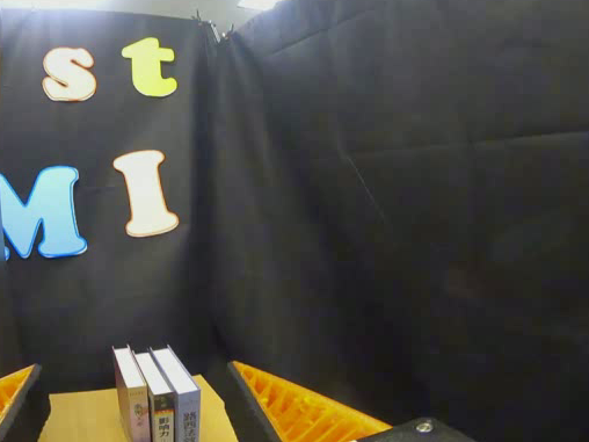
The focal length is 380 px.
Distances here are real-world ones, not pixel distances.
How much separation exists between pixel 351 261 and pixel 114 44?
1220mm

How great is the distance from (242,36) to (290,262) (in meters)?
0.959

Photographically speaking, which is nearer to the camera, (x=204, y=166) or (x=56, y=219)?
(x=56, y=219)

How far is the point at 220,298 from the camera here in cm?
119.2

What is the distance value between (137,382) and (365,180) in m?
0.700

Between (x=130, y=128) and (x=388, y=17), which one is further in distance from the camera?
(x=130, y=128)

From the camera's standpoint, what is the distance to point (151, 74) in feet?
4.056

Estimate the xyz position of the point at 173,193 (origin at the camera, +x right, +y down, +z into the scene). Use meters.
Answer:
(-0.401, -0.105, 1.183)

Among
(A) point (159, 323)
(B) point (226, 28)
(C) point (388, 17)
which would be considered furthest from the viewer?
(B) point (226, 28)

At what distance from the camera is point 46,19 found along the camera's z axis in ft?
3.252

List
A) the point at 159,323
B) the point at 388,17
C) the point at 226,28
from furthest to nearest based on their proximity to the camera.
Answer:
the point at 226,28
the point at 159,323
the point at 388,17

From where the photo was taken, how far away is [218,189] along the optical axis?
1243mm

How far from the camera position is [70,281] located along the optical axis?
0.896 metres

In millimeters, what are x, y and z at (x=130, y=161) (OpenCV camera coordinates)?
(-525, -221, 1104)

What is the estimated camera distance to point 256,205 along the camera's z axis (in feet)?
3.943

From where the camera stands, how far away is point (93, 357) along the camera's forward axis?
910 millimetres

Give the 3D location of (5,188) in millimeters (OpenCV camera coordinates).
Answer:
(-790, -101, 794)

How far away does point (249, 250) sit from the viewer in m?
1.182

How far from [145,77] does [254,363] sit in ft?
3.983

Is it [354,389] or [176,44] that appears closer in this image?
[354,389]

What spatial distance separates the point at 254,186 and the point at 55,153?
653mm

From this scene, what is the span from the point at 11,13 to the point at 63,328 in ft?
4.399

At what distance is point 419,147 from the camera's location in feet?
2.567
